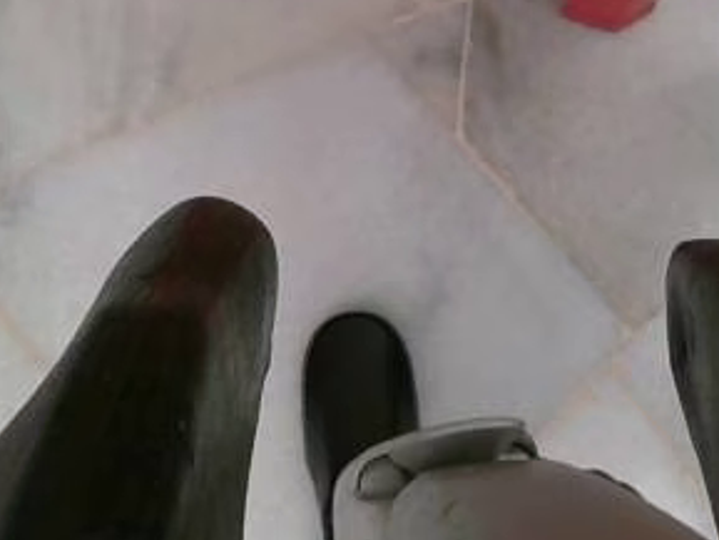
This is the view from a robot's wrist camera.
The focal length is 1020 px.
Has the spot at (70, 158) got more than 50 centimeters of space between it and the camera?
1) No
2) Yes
2)
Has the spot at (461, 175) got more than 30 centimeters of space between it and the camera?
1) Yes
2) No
1)
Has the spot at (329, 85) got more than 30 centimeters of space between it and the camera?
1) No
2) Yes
2)
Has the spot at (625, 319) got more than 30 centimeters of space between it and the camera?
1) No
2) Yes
2)
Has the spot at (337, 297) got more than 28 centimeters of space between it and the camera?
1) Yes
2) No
1)
